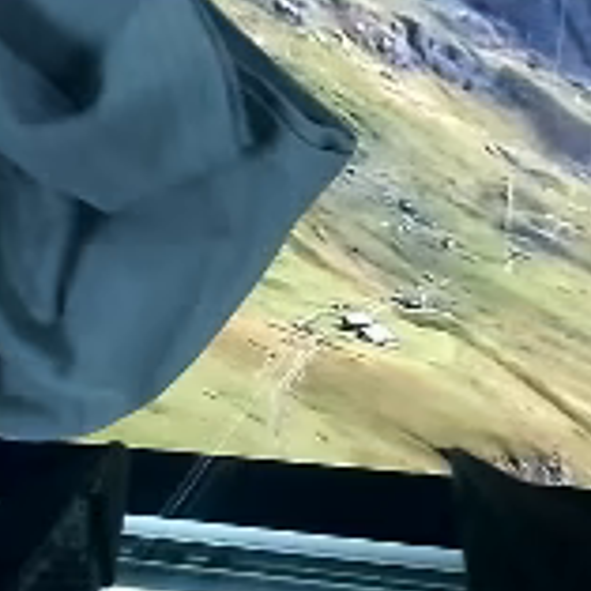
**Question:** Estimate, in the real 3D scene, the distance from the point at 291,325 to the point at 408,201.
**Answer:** ~8 cm

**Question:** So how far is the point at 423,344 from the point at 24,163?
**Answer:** ~19 cm

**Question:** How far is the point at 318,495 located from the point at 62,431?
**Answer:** ~13 cm

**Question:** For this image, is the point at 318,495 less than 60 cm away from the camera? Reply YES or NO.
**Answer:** YES

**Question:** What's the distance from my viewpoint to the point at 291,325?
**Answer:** ~40 cm

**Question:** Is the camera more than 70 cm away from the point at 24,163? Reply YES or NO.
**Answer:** NO

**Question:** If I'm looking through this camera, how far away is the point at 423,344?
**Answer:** ~39 cm

